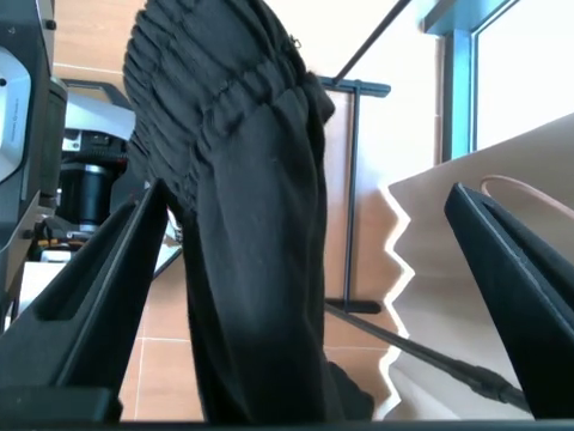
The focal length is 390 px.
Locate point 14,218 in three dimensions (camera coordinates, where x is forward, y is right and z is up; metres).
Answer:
(0.367, -0.268, -0.003)

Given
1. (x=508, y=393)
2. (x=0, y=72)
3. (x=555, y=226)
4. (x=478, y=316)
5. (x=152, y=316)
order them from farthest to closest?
(x=152, y=316), (x=478, y=316), (x=555, y=226), (x=508, y=393), (x=0, y=72)

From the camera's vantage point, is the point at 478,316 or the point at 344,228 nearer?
the point at 478,316

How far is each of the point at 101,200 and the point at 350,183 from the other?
786 mm

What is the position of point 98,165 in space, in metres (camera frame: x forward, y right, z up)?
(0.963, -0.481, 0.127)

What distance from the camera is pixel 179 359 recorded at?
1161 millimetres

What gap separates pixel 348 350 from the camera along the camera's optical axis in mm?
1294

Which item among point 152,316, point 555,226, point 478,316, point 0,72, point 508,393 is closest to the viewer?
point 0,72

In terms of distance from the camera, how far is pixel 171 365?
1156 mm

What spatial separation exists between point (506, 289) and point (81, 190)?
1026 millimetres

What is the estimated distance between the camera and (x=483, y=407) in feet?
2.729

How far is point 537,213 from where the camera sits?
0.742 metres

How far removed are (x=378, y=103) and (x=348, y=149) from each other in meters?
0.201

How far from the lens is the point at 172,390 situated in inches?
45.35

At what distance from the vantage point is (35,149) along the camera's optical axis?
0.383m

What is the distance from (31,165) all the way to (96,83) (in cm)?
70.1

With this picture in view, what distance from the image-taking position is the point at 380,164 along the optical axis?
135.5cm

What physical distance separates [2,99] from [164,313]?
909mm

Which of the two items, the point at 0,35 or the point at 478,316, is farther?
the point at 478,316

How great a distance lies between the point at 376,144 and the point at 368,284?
488 mm

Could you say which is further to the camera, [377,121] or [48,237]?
[377,121]

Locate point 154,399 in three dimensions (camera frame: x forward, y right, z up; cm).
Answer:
(114.2, -40.0, -55.4)

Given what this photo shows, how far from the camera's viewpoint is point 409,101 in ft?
4.590
